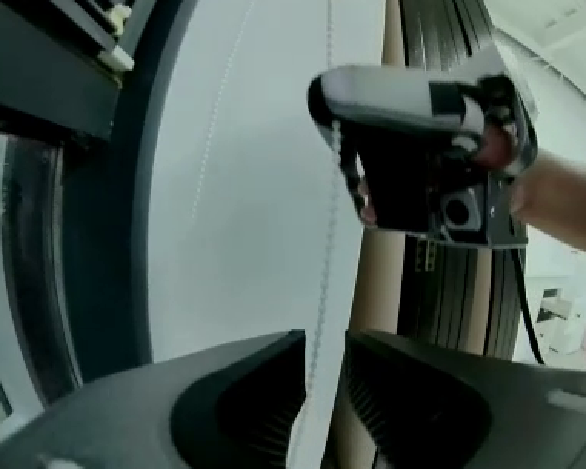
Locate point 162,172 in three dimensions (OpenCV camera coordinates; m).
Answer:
(-0.149, -0.068, 0.242)

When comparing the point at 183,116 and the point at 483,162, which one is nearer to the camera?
the point at 483,162

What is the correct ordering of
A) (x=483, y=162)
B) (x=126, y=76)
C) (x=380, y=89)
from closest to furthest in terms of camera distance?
(x=380, y=89) < (x=483, y=162) < (x=126, y=76)

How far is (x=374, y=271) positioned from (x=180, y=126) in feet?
0.959

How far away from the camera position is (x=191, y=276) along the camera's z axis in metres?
0.256

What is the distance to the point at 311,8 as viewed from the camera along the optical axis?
0.220m

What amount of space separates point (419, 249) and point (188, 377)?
0.324 meters

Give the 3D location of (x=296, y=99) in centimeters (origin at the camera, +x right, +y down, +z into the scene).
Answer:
(0.1, -15.1, 23.5)

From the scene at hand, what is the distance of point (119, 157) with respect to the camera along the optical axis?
0.213 metres

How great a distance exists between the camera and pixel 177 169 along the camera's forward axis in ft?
0.797

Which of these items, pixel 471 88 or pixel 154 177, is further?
pixel 154 177

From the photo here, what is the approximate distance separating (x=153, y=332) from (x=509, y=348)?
32.10 inches

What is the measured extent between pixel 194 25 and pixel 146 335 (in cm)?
38.5

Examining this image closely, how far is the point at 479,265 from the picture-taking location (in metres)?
0.422

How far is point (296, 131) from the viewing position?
0.240 meters

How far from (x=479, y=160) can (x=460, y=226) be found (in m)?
0.048

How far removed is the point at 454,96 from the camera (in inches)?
3.57

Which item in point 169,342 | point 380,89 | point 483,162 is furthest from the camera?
point 169,342

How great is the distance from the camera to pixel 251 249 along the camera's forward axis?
0.835 feet

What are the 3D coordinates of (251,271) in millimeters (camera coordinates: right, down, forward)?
(-46, 41, 257)

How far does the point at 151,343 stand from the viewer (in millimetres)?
258

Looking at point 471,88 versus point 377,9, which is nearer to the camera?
point 471,88

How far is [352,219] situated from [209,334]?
0.711ft
